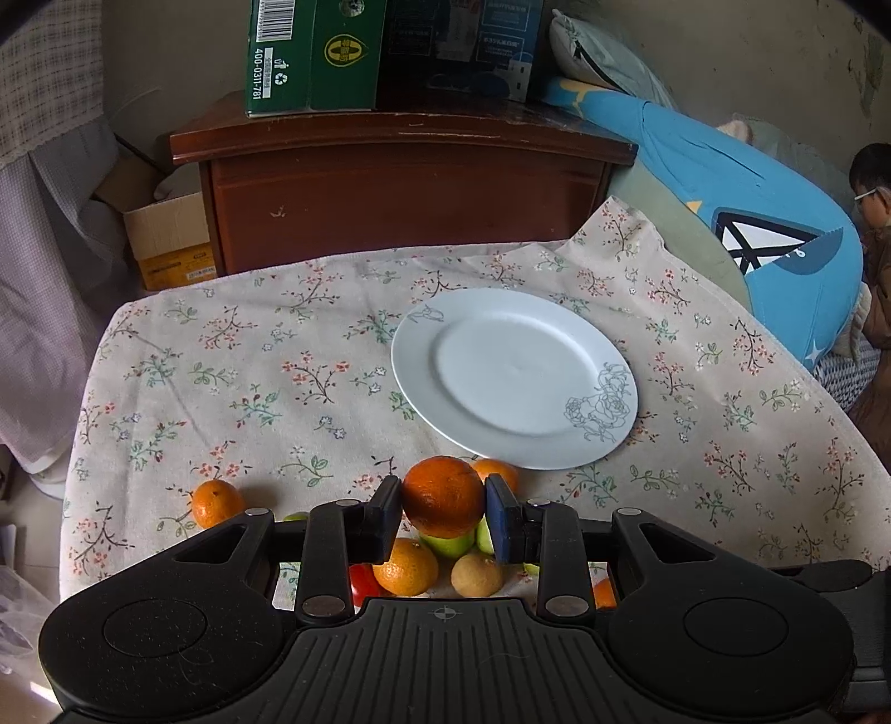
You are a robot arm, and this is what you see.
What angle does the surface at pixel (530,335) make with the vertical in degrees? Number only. 90
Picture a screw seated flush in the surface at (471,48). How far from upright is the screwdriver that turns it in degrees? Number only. 90
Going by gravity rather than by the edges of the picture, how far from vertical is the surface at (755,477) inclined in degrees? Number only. 90
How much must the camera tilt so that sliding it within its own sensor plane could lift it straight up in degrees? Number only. 44
